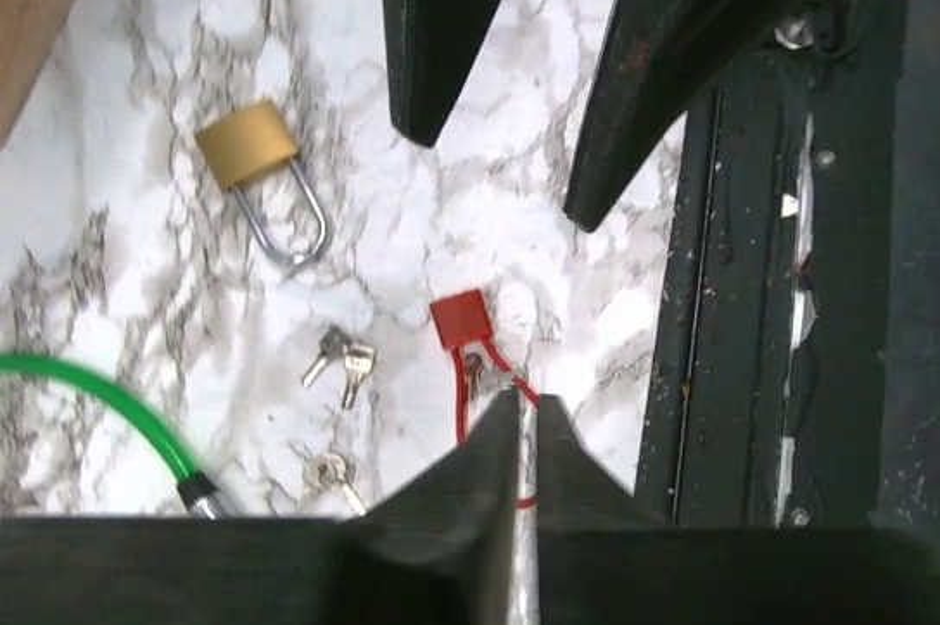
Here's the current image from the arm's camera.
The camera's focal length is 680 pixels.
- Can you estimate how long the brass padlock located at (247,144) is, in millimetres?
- About 112 mm
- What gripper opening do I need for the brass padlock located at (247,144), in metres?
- About 0.047 m
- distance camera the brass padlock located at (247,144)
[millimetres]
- About 442 mm
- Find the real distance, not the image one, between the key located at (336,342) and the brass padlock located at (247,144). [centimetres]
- About 14.4 cm
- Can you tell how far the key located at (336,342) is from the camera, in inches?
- About 17.1 in
